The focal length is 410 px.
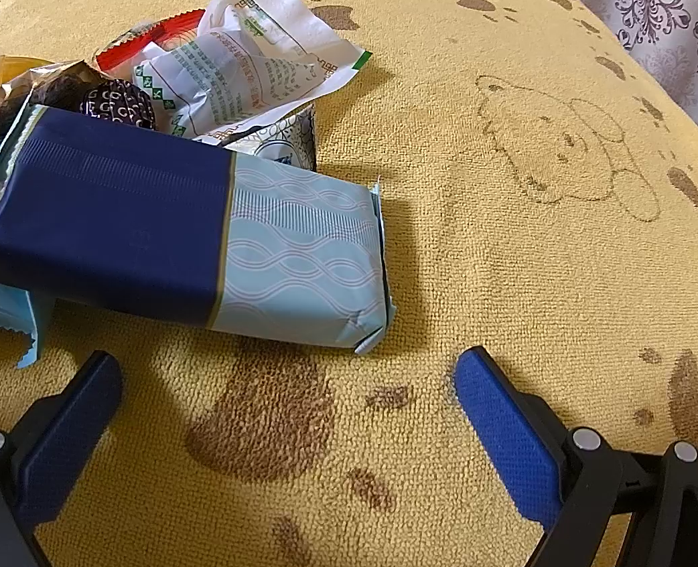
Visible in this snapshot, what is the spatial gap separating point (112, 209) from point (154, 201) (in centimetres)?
1.1

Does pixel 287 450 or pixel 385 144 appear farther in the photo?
pixel 385 144

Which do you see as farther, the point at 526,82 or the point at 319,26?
the point at 526,82

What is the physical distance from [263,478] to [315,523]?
0.061 feet

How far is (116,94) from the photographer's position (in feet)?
0.41

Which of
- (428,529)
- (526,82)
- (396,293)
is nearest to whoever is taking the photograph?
(428,529)

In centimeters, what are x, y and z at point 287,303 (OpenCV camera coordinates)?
(-1.5, 0.5, 9.9)

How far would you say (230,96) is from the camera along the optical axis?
0.15m

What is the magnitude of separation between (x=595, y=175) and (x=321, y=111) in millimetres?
139

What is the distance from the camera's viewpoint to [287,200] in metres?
0.11

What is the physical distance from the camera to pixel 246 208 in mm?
106

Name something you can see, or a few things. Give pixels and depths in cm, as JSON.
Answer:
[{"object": "white green-printed wrapper", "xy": [251, 63], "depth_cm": 14.8}, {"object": "long navy-and-pale-blue foil packet", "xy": [184, 237], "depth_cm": 9.3}]

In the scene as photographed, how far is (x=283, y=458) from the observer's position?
103mm

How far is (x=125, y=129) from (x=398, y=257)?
0.10 metres

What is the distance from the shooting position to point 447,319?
5.06 inches

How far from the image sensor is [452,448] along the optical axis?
108 mm

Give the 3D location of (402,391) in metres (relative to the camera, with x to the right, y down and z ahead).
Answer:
(0.016, 0.031, 0.116)

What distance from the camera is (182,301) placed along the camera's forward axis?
8.9 centimetres
